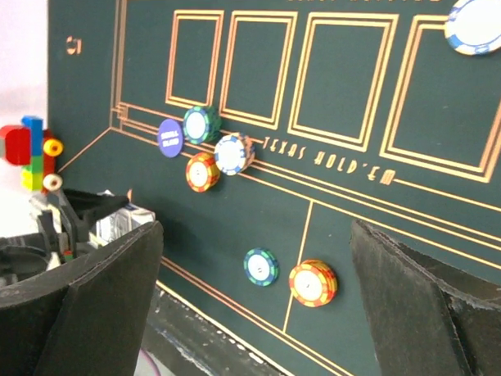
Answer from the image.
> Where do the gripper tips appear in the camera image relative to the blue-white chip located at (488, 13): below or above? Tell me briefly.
The gripper tips appear below the blue-white chip located at (488, 13) in the camera image.
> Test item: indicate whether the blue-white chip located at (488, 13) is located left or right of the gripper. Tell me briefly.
Right for the blue-white chip located at (488, 13).
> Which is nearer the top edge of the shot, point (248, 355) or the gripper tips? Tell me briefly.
The gripper tips are nearer the top of the shot than point (248, 355).
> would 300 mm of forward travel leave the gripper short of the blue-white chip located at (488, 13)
no
